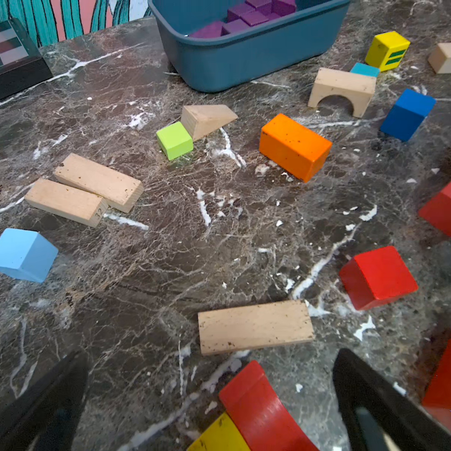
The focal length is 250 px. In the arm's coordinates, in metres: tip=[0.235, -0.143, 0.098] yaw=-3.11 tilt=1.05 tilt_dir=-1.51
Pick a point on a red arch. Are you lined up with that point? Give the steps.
Red arch: at (256, 407)
Where the gripper would land, going straight down: (216, 377)
Offset right in the image ≈ 0.024 m
Offset up in the image ≈ -0.015 m
Image right, in the arm's axes = (cos(yaw), sin(yaw)) = (cos(-3.11), sin(-3.11)) = (-1.000, -0.032)
Image up, in the arm's axes = (-sin(yaw), cos(yaw)) = (0.032, -1.000)
Move = offset right × image right + offset up × image up = 0.024 × (-1.000, -0.032) + (-0.015) × (0.032, -1.000) = (-0.024, 0.014) m
New position = tip + move = (0.235, -0.143) + (-0.024, 0.014) = (0.211, -0.129) m
Distance to move = √((-0.024)² + 0.014²) = 0.028 m
Lined up (within 0.02 m)? 0.028 ≥ 0.02, so no
